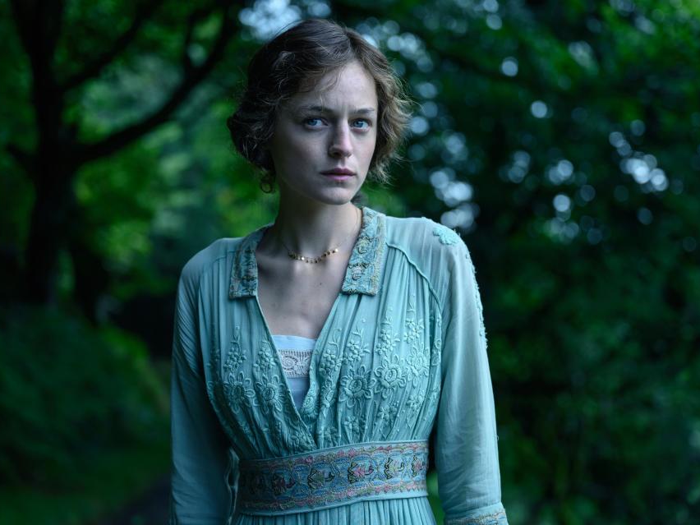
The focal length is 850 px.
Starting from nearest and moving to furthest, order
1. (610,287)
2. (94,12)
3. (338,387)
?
(338,387)
(610,287)
(94,12)

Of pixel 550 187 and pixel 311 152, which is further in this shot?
pixel 550 187

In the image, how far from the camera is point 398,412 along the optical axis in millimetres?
2038

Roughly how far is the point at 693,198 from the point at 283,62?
5.15 m

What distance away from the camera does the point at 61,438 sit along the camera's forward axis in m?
8.59

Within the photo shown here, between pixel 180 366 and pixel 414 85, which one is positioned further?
pixel 414 85

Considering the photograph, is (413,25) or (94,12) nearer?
(413,25)

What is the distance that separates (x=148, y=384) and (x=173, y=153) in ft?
30.6

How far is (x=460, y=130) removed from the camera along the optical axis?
7418 mm

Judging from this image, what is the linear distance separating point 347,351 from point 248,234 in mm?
538

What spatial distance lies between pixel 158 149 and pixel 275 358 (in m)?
12.6

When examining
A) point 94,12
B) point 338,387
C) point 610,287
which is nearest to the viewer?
point 338,387

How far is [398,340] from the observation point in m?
2.06

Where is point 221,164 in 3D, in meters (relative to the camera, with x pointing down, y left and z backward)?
(-1.50, 1.97, -12.99)

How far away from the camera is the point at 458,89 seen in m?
7.17

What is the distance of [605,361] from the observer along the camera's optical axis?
7.24m

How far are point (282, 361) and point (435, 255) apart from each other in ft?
1.55

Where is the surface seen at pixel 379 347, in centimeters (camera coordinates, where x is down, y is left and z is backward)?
(20, -7, -204)

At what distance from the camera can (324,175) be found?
209 cm

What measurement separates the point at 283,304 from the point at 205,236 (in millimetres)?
22002

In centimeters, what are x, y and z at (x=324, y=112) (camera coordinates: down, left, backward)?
(-37, 6, -208)

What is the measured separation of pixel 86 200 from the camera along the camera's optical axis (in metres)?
13.0

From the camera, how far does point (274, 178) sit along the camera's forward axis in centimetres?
242
